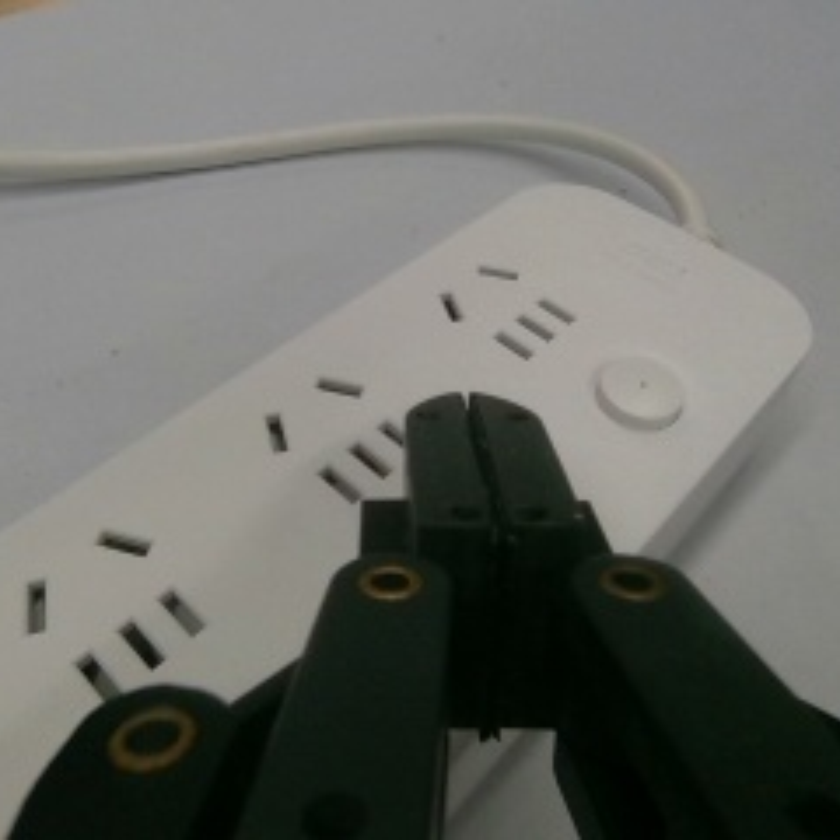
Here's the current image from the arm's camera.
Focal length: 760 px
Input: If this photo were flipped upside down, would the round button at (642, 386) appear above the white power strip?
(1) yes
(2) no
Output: (2)
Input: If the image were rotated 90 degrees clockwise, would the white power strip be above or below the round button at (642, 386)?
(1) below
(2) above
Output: (2)
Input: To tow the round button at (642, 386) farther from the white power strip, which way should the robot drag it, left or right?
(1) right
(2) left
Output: (1)
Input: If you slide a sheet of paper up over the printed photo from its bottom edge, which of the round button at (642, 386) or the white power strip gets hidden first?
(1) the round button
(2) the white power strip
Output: (2)
